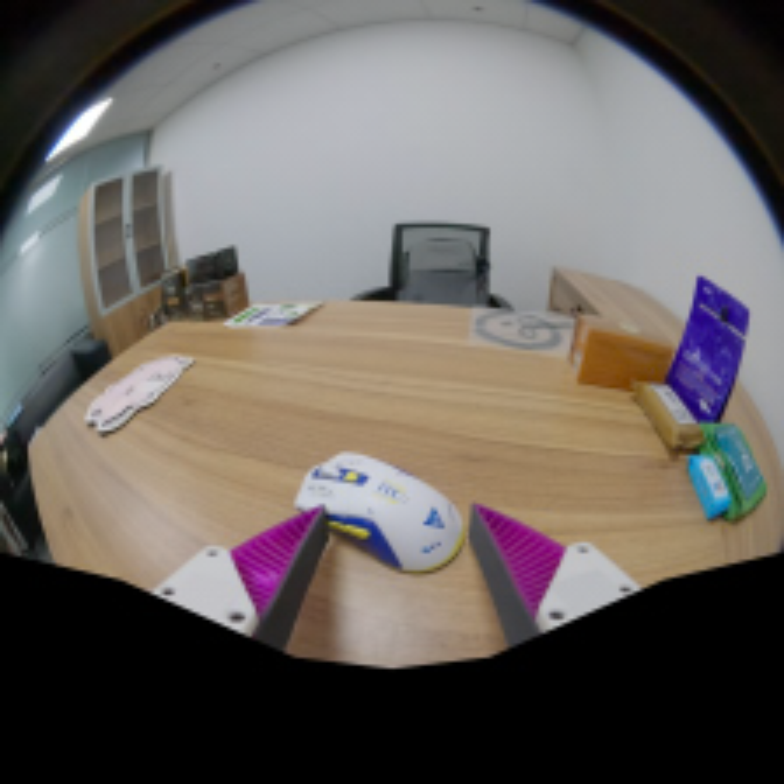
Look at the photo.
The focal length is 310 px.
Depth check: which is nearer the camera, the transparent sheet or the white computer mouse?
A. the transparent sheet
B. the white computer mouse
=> B.
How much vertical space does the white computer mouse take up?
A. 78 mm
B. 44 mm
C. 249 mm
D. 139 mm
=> B.
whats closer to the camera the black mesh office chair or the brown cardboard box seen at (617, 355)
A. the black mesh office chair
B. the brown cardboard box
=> B.
